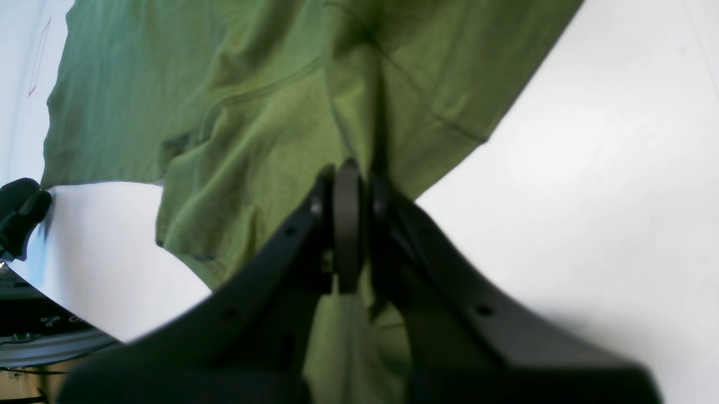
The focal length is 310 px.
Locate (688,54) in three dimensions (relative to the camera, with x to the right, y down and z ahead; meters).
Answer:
(0.097, -0.044, 0.089)

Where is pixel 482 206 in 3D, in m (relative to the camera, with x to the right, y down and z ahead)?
(0.046, 0.002, 0.117)

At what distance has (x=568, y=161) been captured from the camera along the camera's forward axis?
104 millimetres

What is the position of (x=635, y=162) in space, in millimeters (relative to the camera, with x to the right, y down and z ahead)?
(85, -12, 94)

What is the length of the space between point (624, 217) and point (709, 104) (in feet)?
0.126

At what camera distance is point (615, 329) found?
0.094 metres

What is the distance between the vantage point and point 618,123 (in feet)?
0.319

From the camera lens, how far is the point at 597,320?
0.318 ft

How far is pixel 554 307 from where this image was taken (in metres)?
0.103

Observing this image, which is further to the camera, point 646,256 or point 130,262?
point 130,262

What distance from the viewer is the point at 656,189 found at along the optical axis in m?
0.092

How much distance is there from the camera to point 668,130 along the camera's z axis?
91 mm

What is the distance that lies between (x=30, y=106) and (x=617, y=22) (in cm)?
68.3

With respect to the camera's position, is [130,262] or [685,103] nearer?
[685,103]

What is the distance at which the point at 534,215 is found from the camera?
10.8 centimetres

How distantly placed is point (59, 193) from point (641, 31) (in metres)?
0.497

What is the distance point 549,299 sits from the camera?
104mm

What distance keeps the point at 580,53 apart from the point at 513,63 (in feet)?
0.068

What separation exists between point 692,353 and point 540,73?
97mm
